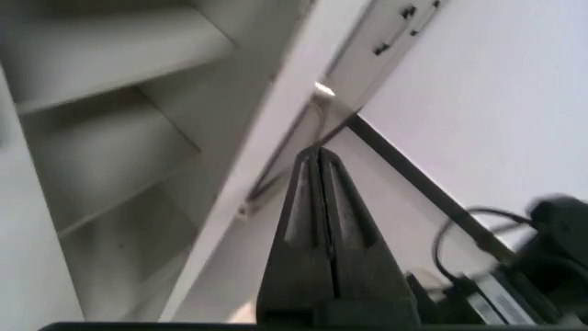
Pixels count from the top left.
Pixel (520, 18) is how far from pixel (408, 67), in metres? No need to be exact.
Just about 0.36 m.

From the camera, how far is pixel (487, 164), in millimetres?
Its depth is about 1176 mm.

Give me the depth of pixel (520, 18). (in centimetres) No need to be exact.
Somewhere near 92 cm.

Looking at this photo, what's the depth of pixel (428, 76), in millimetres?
It's roughly 1138 mm from the lens.

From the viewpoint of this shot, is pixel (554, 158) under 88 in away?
Yes.

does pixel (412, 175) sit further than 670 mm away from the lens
Yes.

